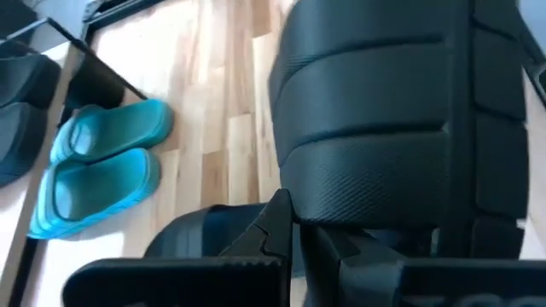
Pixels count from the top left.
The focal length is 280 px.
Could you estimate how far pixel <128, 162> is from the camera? 42.1 cm
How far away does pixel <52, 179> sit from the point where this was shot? 42.1 cm
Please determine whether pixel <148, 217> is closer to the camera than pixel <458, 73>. no
